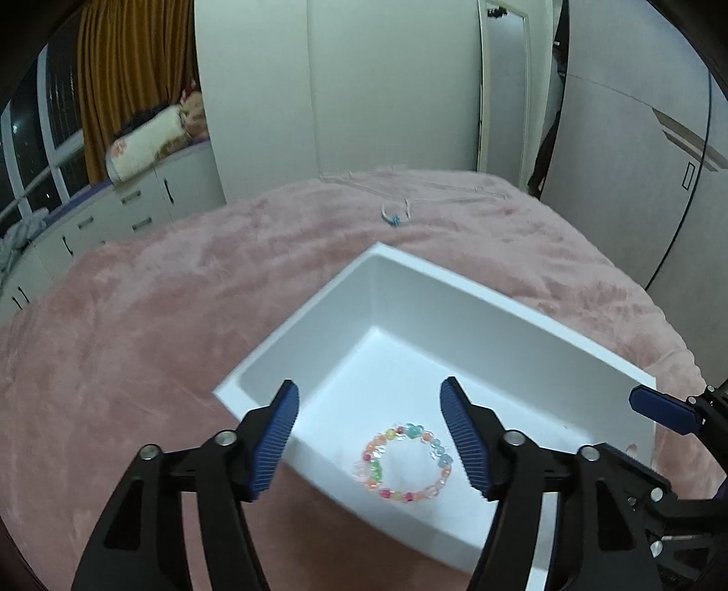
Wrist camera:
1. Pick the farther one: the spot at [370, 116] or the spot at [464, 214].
the spot at [370, 116]
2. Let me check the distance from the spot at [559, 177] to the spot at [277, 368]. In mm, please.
1800 mm
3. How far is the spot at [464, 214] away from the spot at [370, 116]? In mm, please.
798 mm
